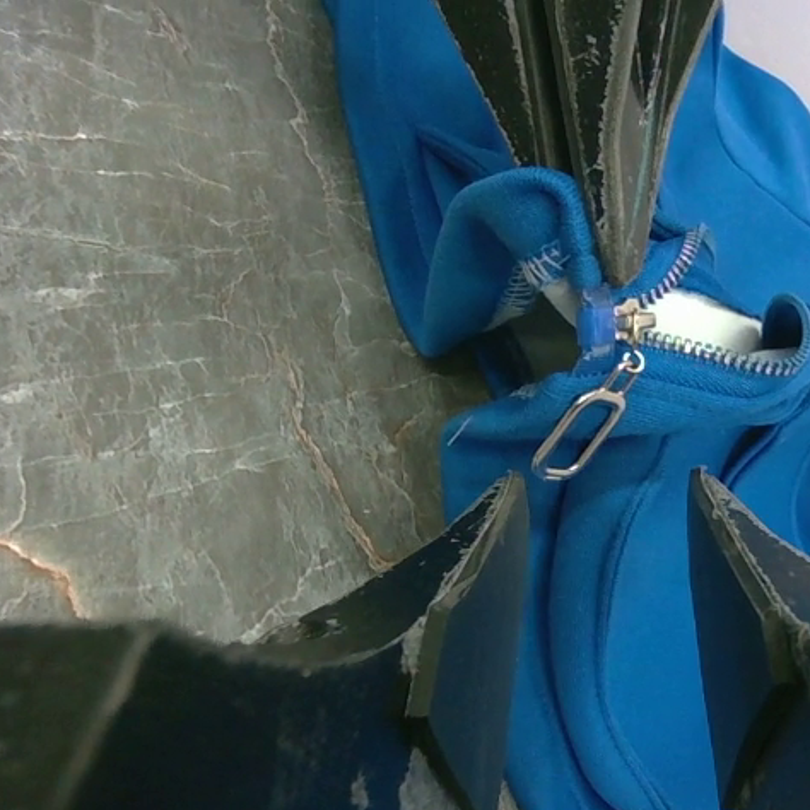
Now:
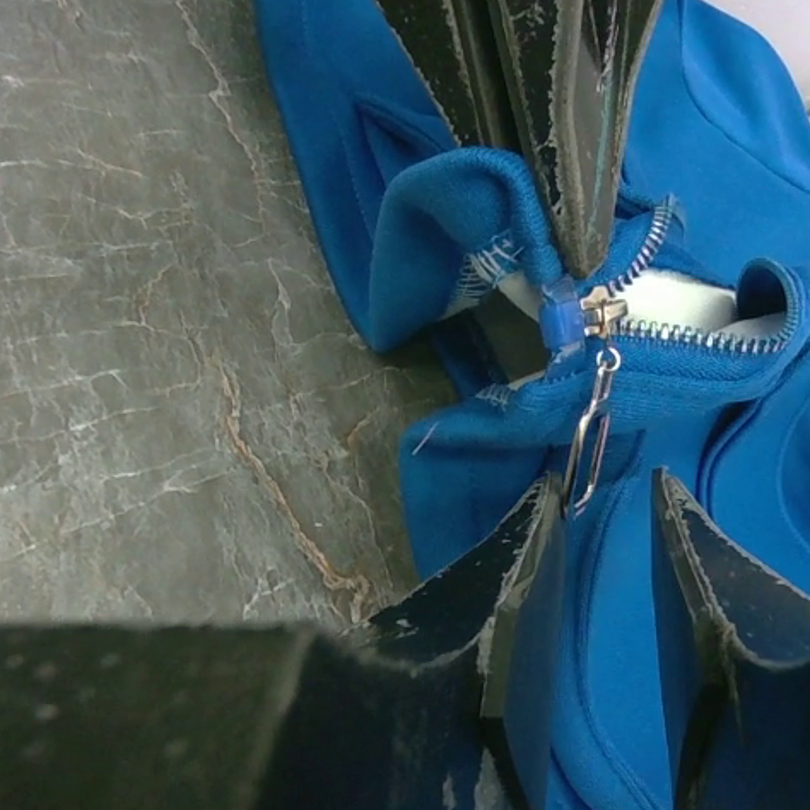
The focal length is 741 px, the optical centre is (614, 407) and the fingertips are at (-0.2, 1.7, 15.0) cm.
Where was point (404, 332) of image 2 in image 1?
[451, 340]
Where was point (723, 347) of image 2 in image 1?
[739, 366]
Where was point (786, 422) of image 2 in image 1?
[804, 451]
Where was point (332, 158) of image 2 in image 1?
[394, 182]
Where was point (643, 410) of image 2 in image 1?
[661, 416]
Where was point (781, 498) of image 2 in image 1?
[795, 524]
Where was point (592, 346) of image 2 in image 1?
[620, 349]
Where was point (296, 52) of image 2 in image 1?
[368, 87]
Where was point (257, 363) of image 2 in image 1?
[319, 361]
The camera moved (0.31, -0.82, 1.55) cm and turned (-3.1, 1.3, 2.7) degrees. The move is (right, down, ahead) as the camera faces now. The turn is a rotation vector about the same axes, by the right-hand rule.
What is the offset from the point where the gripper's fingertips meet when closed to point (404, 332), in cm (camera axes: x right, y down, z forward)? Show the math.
In image 1: (451, 340)
Lens distortion: small
Corrected for the turn = (451, 340) rotated by (3.1, -1.3, -2.7) degrees = (428, 307)
Disparity in y = 307 - 332 = -25 px
Pixels from centre = 307 - 407 = -100 px
Depth = (focal length * move down - pixels from centre * move ahead) / disparity = (741 * (-0.82) - (-100) * 1.55) / (-25) = (-607.62 - (-155)) / (-25) = -452.62 / (-25) = 18.1 cm
Right of the camera = (x - centre x) * depth / focal length = (404 - 614) * 18.1 / 741 = -5.1 cm
Down from the camera = (y - centre y) * depth / focal length = (332 - 407) * 18.1 / 741 = -1.8 cm
From the fingertips = (right, down, depth) - fingertips = (-5.1, -1.8, 18.1) - (-0.2, 1.7, 15.0) = (-4.9, -3.5, 3.1) cm
Is that point where the fingertips would close? no
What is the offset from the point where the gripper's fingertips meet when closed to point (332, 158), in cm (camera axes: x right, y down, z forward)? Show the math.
In image 1: (394, 182)
Lens distortion: small
Corrected for the turn = (394, 182) rotated by (3.1, -1.3, -2.7) degrees = (360, 147)
Disparity in x = 360 - 332 = 28 px
Pixels from centre = 360 - 614 = -254 px
Depth = (focal length * move right - pixels from centre * move ahead) / disparity = (741 * 0.31 - (-254) * 1.55) / 28 = (229.71 - (-393.7)) / 28 = 623.41 / 28 = 22.3 cm
Right of the camera ≈ -8.6 cm
Down from the camera ≈ -7.6 cm
From the fingertips = (right, down, depth) - fingertips = (-8.6, -7.6, 22.3) - (-0.2, 1.7, 15.0) = (-8.4, -9.3, 7.3) cm
Is that point where the fingertips would close? no
